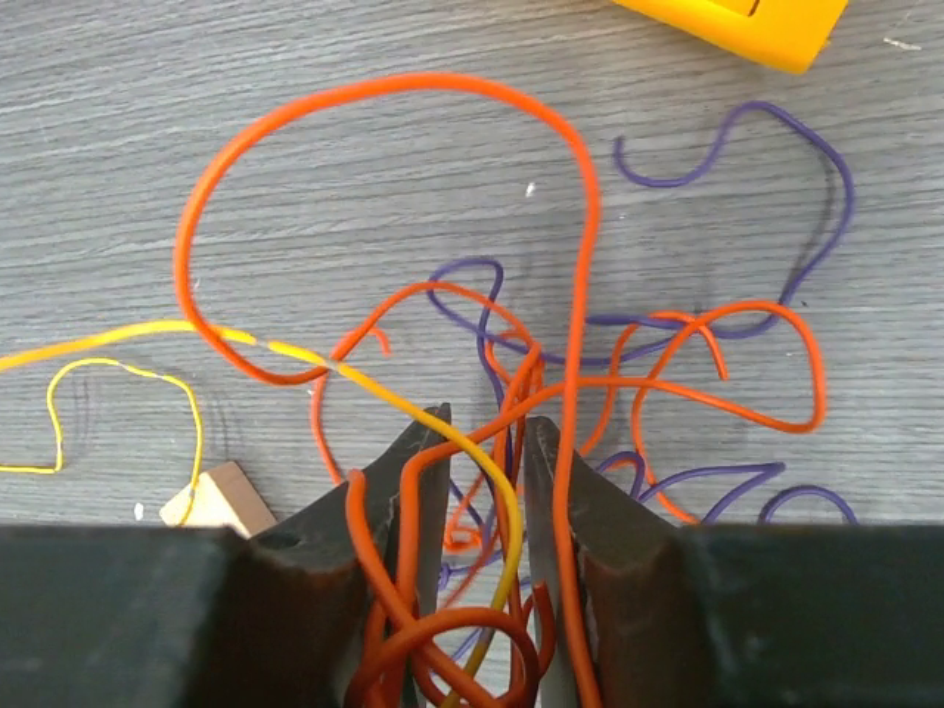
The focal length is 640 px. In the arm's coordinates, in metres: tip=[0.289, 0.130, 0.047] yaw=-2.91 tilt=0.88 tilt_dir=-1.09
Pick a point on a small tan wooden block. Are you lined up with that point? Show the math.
Small tan wooden block: pixel (230, 508)
Going straight down, the gripper lands at: (505, 418)
Gap right in the picture ≈ -0.089 m
Gap up in the picture ≈ -0.032 m
Picture right, in the arm's axes = (cos(yaw), sin(yaw)) = (cos(-2.91), sin(-2.91)) = (-0.973, -0.230)
Picture up, in the arm's axes = (-sin(yaw), cos(yaw)) = (0.230, -0.973)
Move = gap right × picture right + gap up × picture up = -0.089 × (-0.973, -0.230) + (-0.032) × (0.230, -0.973) = (0.079, 0.052) m
New position = tip + move = (0.289, 0.130) + (0.079, 0.052) = (0.368, 0.182) m
Distance to move = √(0.079² + 0.052²) = 0.095 m
Lined up (within 0.02 m)? 0.095 ≥ 0.02, so no
